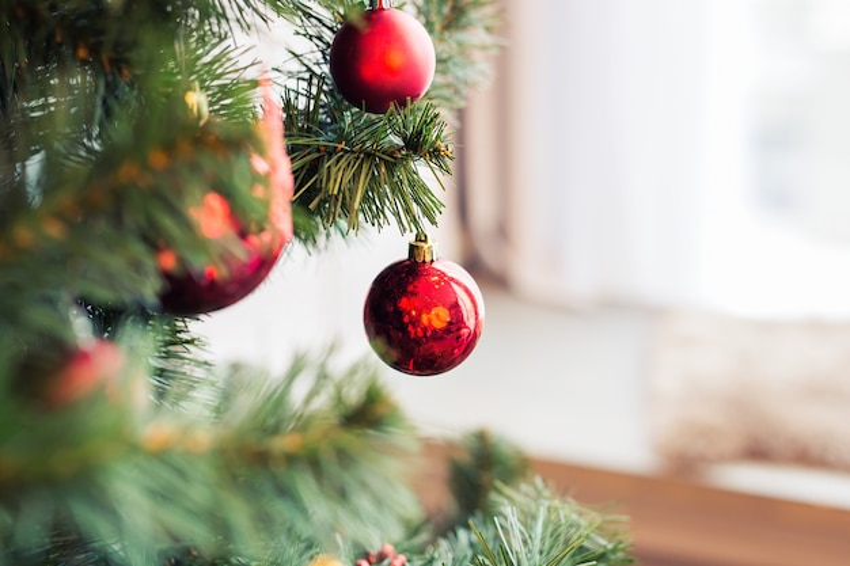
(1) Taking depth into account, what's the distance between the blurred red ornament near (236, 234) and pixel (40, 265)? Use centimeters.
Solution: Roughly 8 centimeters.
(2) Please give distance of pixel (68, 433) from pixel (266, 411). Use centimeters.
Solution: Roughly 8 centimeters.
(3) Let me know the depth of the blurred red ornament near (236, 234). Use centimeters.
Solution: Roughly 53 centimeters.
(4) How much distance separates the camera from pixel (40, 265)? Use centimeters.
Solution: Roughly 49 centimeters.
(5) What is the depth value of pixel (287, 447)? Use centimeters.
Solution: Roughly 51 centimeters.
(6) Can you tell how far pixel (266, 411) is from the camera? Use centimeters.
Solution: Roughly 51 centimeters.
(7) What is the depth value of pixel (68, 433)? Use centimeters.
Solution: Roughly 45 centimeters.
